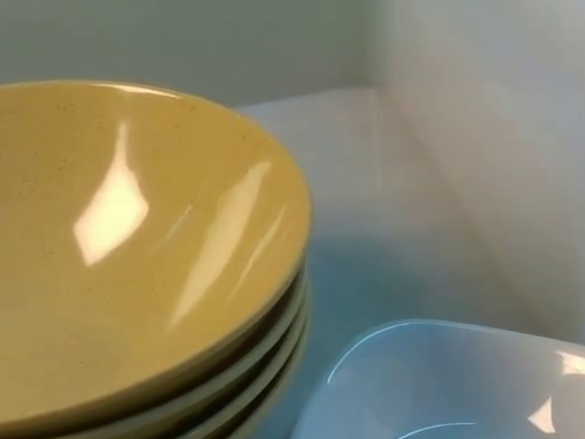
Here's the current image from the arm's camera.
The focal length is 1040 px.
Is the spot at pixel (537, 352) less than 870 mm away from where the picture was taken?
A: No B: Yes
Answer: B
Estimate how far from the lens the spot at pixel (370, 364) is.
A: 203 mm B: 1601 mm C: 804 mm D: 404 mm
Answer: D
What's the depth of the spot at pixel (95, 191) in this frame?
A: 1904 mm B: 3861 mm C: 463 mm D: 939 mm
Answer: C
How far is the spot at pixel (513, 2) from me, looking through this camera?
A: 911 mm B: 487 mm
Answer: B
